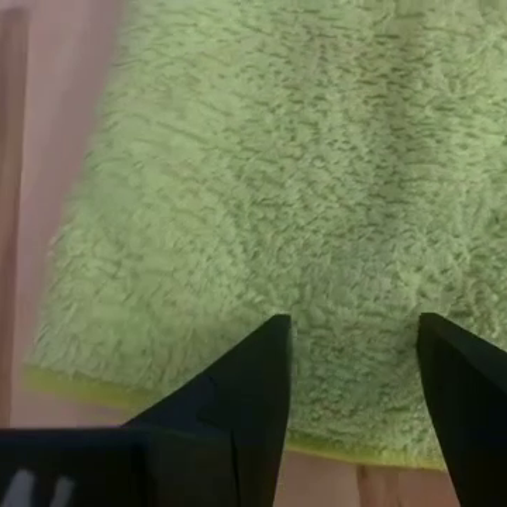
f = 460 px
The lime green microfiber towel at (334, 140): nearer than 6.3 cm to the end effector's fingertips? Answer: yes
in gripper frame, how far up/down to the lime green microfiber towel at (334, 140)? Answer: up by 4.2 cm
